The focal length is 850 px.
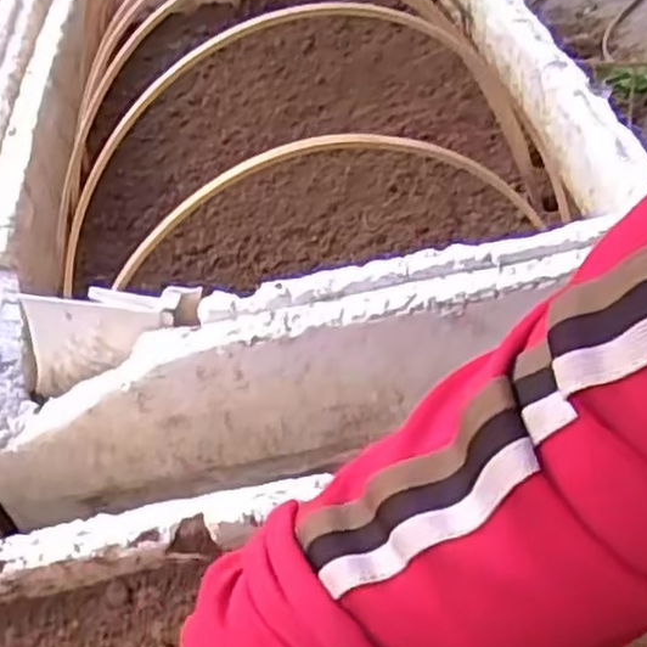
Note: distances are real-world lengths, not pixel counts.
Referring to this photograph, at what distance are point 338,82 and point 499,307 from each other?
45.9 centimetres

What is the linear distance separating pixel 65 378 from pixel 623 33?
4.069 feet

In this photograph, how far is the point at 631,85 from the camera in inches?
51.62

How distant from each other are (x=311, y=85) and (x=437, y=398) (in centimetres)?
66.3

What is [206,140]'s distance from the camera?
86.5 cm

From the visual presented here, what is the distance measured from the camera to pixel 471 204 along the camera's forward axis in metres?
0.67

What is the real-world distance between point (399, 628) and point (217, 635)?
64 millimetres

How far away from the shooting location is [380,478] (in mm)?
277

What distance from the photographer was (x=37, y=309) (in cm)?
52.2

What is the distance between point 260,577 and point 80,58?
30.27 inches

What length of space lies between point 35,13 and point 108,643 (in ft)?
2.73

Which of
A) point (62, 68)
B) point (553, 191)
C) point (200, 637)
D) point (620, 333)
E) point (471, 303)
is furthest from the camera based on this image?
point (62, 68)

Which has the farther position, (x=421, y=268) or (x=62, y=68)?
(x=62, y=68)

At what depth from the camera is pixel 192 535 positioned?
0.47 metres

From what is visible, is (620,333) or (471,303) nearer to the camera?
(620,333)

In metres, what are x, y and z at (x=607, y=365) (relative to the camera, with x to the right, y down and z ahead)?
(0.074, 0.011, 0.224)

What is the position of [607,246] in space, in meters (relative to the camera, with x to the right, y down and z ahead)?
(0.086, -0.023, 0.258)

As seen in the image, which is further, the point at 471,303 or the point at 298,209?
the point at 298,209

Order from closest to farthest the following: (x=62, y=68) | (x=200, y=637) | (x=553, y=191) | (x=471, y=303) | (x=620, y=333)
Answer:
(x=620, y=333) < (x=200, y=637) < (x=471, y=303) < (x=553, y=191) < (x=62, y=68)

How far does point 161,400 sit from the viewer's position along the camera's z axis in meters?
0.51

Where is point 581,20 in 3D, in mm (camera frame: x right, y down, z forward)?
(469, -551, 1527)

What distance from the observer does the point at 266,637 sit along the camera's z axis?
0.920 ft

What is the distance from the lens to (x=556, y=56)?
27.03 inches
